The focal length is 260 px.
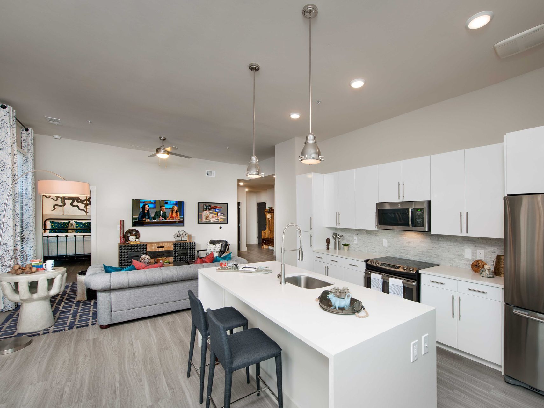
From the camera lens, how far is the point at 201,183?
785 centimetres

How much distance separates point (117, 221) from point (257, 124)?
14.6 feet

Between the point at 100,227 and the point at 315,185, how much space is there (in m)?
5.18

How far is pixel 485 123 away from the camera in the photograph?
305 cm

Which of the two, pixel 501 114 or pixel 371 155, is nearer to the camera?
pixel 501 114

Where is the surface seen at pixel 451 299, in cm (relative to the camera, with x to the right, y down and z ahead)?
(196, 104, 276)

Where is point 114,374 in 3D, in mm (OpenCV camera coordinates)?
(-1518, 1649, 2616)

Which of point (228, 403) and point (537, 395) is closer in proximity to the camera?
point (228, 403)

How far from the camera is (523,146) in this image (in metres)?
2.24

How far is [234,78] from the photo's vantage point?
10.1 feet

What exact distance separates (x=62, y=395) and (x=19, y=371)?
770mm

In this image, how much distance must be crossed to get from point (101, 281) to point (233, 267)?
1852mm

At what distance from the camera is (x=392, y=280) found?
10.8 ft

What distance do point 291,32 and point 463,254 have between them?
3.22 m

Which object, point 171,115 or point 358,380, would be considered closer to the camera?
point 358,380

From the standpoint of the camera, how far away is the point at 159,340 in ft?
10.8

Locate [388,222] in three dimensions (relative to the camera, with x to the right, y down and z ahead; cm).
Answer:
(169, 27, 371)

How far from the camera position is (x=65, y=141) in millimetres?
6038

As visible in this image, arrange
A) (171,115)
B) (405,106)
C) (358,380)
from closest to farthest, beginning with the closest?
(358,380)
(405,106)
(171,115)

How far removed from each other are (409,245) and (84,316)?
196 inches

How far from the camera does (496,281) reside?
2499 mm

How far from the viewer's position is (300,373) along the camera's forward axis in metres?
1.91

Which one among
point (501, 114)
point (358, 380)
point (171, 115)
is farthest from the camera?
point (171, 115)
